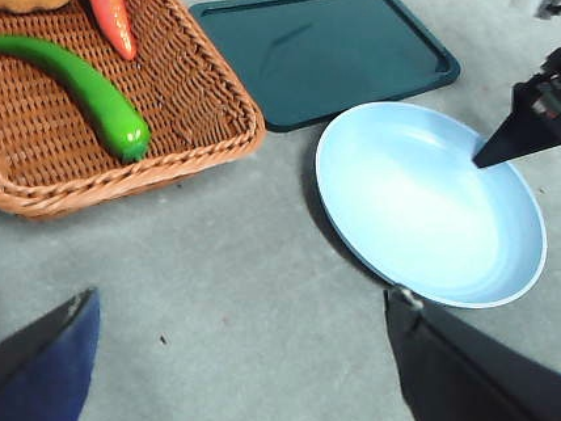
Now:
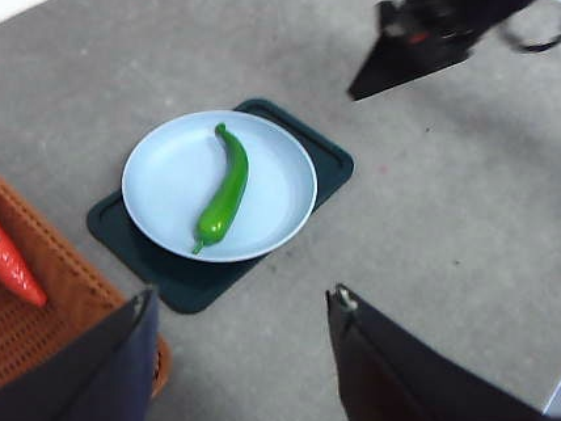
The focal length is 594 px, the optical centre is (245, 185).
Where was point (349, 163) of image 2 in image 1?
[455, 68]
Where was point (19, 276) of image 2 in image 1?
[118, 18]
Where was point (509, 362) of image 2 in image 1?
out of view
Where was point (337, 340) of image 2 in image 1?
on the gripper
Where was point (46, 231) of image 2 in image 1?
out of view
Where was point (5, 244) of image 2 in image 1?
out of view
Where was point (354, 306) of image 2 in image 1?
on the gripper
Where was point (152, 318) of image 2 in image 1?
on the gripper
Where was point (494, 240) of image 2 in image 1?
out of view
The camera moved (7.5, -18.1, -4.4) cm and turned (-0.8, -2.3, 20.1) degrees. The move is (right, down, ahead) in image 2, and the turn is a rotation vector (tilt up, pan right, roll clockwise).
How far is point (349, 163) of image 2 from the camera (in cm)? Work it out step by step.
In image 1: (455, 68)
Lens distortion: small
With the camera's turn undone = (455, 68) rotated by (0.8, 2.3, -20.1) degrees = (427, -13)
Parallax in y = -13 - 163 = -176 px
Pixels from centre = -13 - 185 = -198 px
Depth = (focal length · move down - pixels from centre · move ahead) / parallax = (594 · (-18.1) - (-198) · (-4.4)) / (-176) = (-10751.4 - 871.2) / (-176) = -11622.6 / (-176) = 66.0 cm
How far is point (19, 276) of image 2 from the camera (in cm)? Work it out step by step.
In image 1: (118, 18)
Lens distortion: small
With the camera's turn undone = (118, 18) rotated by (0.8, 2.3, -20.1) degrees = (91, 60)
Parallax in y = 60 - 276 = -216 px
Pixels from centre = 60 - 185 = -125 px
Depth = (focal length · move down - pixels from centre · move ahead) / parallax = (594 · (-18.1) - (-125) · (-4.4)) / (-216) = (-10751.4 - 550) / (-216) = -11301.4 / (-216) = 52.3 cm
